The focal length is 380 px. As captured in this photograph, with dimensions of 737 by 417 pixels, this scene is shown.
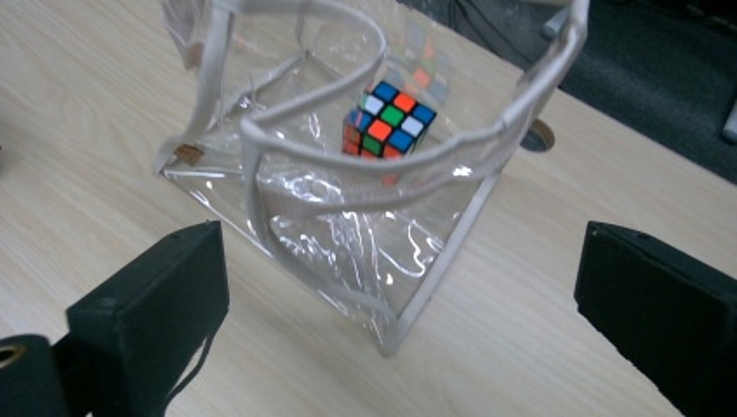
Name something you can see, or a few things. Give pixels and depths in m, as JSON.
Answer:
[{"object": "bag", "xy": [348, 216], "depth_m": 0.322}]

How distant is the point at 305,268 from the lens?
0.294 metres

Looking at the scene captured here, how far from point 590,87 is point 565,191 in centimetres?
128.1

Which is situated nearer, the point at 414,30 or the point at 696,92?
the point at 414,30

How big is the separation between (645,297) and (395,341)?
0.223 meters

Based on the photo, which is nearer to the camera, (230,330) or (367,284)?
(230,330)

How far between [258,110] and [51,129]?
0.178 metres

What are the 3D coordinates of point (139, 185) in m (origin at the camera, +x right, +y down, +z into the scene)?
(-0.190, -0.019, 0.313)

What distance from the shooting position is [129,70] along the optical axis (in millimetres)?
371

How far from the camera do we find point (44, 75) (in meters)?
0.356

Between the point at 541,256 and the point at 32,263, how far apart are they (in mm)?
399

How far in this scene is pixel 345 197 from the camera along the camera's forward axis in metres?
0.330

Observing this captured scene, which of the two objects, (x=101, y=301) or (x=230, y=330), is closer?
(x=101, y=301)

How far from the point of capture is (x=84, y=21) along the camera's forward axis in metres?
0.395

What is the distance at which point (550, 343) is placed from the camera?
292mm

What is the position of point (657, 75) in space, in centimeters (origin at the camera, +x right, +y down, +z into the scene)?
(114.0, -52.1, 147.3)

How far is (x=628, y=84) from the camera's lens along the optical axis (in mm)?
1426

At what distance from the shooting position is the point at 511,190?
14.06 inches
